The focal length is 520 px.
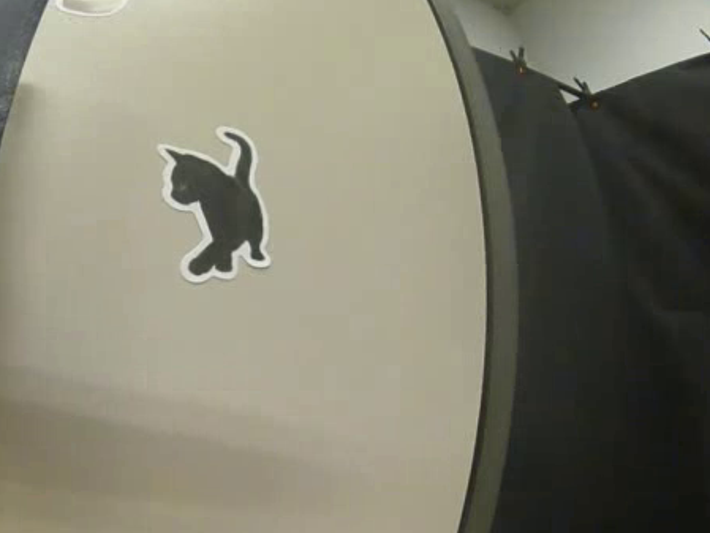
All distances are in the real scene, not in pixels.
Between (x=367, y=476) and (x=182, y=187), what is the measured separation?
0.135m

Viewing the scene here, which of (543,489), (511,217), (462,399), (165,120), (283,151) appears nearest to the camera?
(165,120)

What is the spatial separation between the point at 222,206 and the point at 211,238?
1.4 centimetres

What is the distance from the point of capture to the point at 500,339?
23.6 centimetres

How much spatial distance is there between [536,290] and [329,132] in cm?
77.7

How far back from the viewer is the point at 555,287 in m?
0.909

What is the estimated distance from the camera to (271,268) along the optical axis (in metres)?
0.169

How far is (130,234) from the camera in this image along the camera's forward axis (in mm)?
142

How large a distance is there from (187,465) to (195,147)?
0.391ft

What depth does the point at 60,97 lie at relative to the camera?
140mm

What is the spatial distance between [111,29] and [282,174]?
9.1 centimetres

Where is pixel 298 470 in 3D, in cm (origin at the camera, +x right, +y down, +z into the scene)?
(-1.6, 7.8, 15.9)

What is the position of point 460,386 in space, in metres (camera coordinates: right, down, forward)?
(0.050, 0.056, 0.219)

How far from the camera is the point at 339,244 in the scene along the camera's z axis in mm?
190

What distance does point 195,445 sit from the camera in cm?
13.9

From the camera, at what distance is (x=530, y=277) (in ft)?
2.939

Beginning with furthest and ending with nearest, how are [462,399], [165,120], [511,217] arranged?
1. [511,217]
2. [462,399]
3. [165,120]

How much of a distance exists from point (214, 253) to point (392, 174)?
0.096m

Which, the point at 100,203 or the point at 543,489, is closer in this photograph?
the point at 100,203

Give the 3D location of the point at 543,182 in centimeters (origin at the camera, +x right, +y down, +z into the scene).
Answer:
(40.2, -21.1, 98.4)

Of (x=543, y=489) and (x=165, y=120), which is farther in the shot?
(x=543, y=489)

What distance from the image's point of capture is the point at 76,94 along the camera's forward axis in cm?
14.4

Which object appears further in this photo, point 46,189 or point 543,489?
point 543,489
